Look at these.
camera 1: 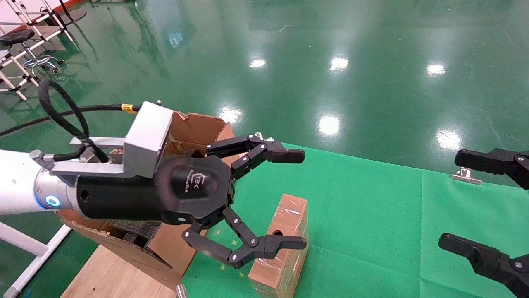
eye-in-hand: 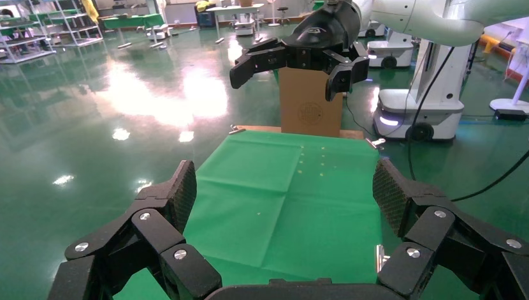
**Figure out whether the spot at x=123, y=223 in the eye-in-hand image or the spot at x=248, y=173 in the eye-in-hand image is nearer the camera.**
The spot at x=123, y=223 in the eye-in-hand image is nearer the lens.

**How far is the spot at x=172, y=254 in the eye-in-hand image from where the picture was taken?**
The camera is 8.8 cm from the spot at x=172, y=254 in the eye-in-hand image.

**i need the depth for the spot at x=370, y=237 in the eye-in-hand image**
65.0 cm from the camera.

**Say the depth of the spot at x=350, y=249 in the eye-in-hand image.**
That's 62.0 cm.

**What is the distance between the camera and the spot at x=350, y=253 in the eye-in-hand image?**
The spot at x=350, y=253 in the eye-in-hand image sits about 61.1 cm away.

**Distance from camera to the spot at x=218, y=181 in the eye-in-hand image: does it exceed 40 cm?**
yes

